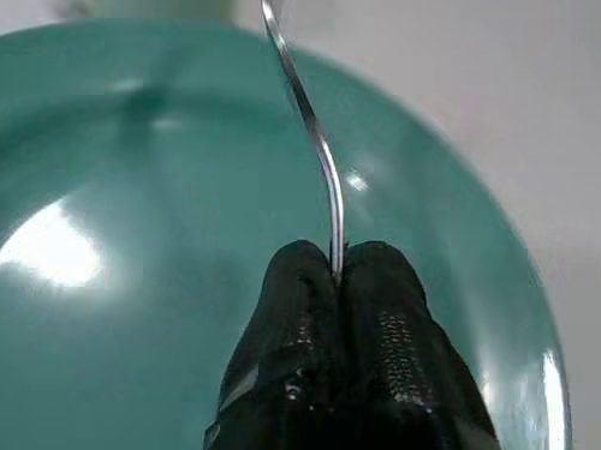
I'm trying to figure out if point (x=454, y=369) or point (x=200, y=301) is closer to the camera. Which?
point (x=454, y=369)
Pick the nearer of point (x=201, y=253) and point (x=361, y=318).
point (x=361, y=318)
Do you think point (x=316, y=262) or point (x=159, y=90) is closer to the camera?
point (x=316, y=262)
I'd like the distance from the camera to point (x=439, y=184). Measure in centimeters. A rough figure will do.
18 cm
